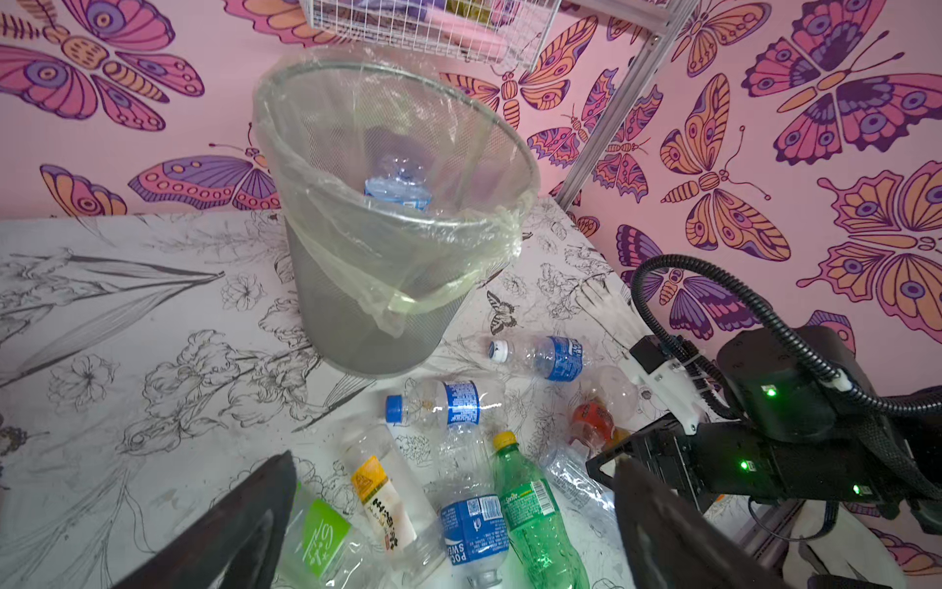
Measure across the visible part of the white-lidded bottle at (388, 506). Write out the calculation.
Actual span ≈ 6.2 cm
Endpoints: (367, 518), (422, 490)
Span in pixels = √((422 − 367)² + (518 − 490)²) = 62 px
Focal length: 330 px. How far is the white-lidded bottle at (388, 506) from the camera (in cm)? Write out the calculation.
Distance from the camera = focal length × actual span / span in pixels = 330 × 6.2 / 62 = 33.0 cm
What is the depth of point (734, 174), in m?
0.603
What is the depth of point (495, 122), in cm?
39.1
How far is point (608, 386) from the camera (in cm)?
56.3
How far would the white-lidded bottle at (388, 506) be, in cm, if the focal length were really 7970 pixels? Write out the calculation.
Distance from the camera = focal length × actual span / span in pixels = 7970 × 6.2 / 62 = 797.0 cm
